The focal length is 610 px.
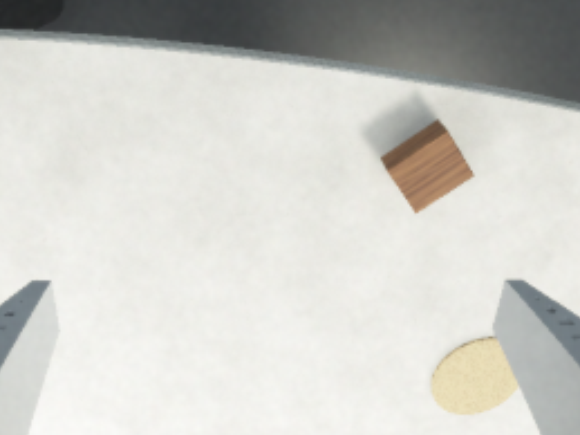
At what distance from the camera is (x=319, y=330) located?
0.522 m

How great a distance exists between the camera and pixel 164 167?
44.9cm

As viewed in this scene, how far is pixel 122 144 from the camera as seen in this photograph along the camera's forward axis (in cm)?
43.9

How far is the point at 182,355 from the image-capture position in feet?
1.737

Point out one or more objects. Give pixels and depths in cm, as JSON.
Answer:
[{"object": "block", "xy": [426, 167], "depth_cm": 43.0}, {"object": "coaster", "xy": [473, 377], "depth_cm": 55.2}]

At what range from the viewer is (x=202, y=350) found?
0.528 m

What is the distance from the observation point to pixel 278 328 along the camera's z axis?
0.519 m

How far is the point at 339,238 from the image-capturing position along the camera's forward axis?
0.482m

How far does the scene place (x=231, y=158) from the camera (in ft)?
1.469
